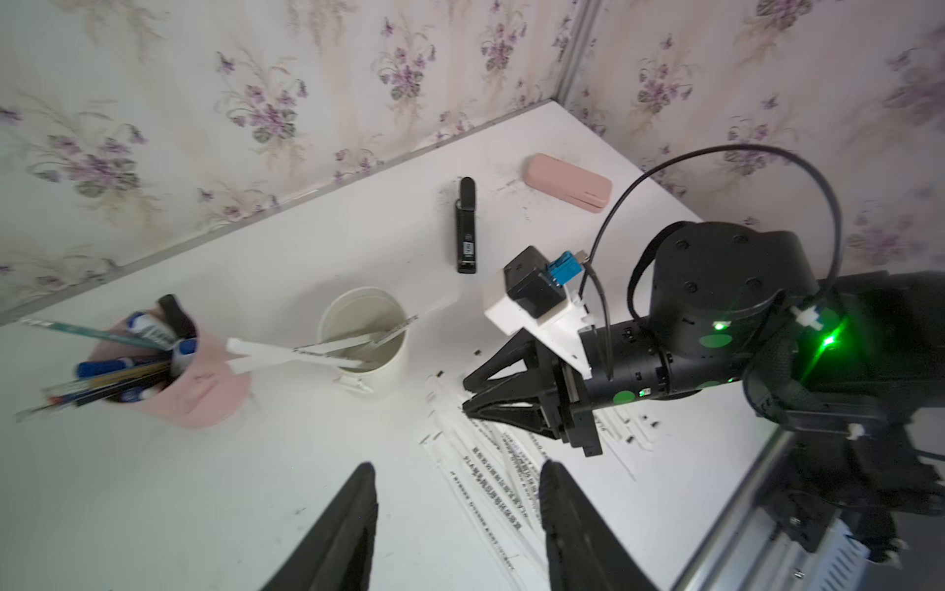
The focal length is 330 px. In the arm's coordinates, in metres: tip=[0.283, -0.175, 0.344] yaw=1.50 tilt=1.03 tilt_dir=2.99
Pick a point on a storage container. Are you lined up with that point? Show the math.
Storage container: pixel (363, 342)
Spot straight below the gripper: (430, 505)
Gap right in the picture ≈ -0.087 m
Gap up in the picture ≈ 0.152 m
Picture right, in the arm's axes = (cos(yaw), sin(yaw)) = (cos(1.50), sin(1.50)) = (0.071, 0.997)
Picture up, in the arm's axes = (-sin(yaw), cos(yaw)) = (-0.997, 0.071)
Move = gap right × picture right + gap up × picture up = -0.087 × (0.071, 0.997) + 0.152 × (-0.997, 0.071) = (-0.158, -0.076) m
Goal = tip + move = (0.283, -0.175) + (-0.158, -0.076) = (0.125, -0.251) m
Length of the move = √((-0.158)² + (-0.076)²) = 0.175 m
Lined up (within 0.02 m)? 0.175 ≥ 0.02, so no
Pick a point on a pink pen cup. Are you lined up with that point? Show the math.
Pink pen cup: pixel (199, 389)
Spot straight below the gripper: (430, 505)
Gap right in the picture ≈ -0.239 m
Gap up in the picture ≈ 0.093 m
Picture right, in the arm's axes = (cos(yaw), sin(yaw)) = (cos(1.50), sin(1.50)) = (0.071, 0.997)
Picture up, in the arm's axes = (-sin(yaw), cos(yaw)) = (-0.997, 0.071)
Move = gap right × picture right + gap up × picture up = -0.239 × (0.071, 0.997) + 0.093 × (-0.997, 0.071) = (-0.110, -0.232) m
Goal = tip + move = (0.283, -0.175) + (-0.110, -0.232) = (0.173, -0.407) m
Length of the move = √((-0.110)² + (-0.232)²) = 0.257 m
Lined up (within 0.02 m)? 0.257 ≥ 0.02, so no
